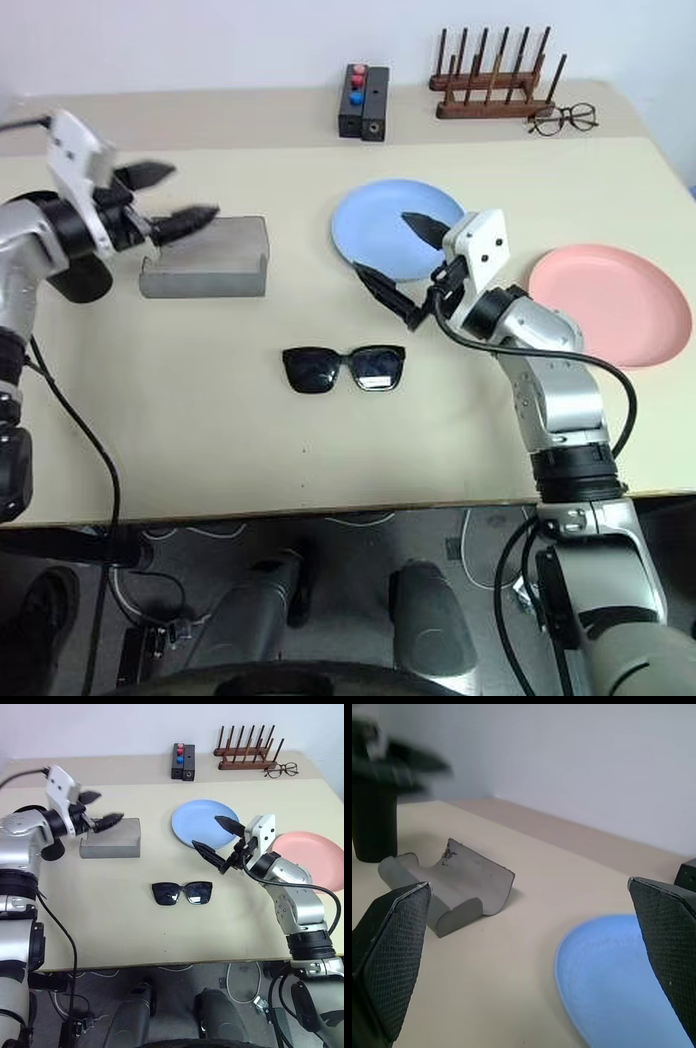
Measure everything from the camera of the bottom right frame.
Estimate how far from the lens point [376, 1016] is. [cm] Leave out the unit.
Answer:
5.9
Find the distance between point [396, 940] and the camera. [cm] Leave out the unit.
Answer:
6.8
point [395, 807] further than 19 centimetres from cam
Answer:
yes
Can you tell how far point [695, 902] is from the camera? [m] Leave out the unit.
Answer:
0.075
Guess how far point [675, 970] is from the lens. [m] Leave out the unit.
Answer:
0.076
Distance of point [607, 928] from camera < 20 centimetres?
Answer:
no
